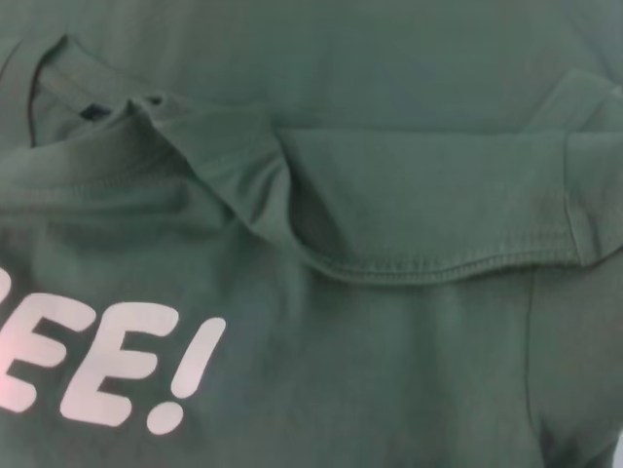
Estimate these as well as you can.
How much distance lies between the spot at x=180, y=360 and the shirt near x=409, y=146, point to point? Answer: 13.1 centimetres
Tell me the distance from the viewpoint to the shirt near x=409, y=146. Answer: 25.5 centimetres
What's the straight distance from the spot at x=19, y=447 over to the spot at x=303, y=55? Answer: 21.4 centimetres
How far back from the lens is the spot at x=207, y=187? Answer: 27.3 centimetres
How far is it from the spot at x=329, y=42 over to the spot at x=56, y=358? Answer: 19.1 centimetres
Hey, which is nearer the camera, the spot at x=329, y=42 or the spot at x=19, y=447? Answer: the spot at x=19, y=447
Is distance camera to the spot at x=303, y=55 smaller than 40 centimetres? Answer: yes
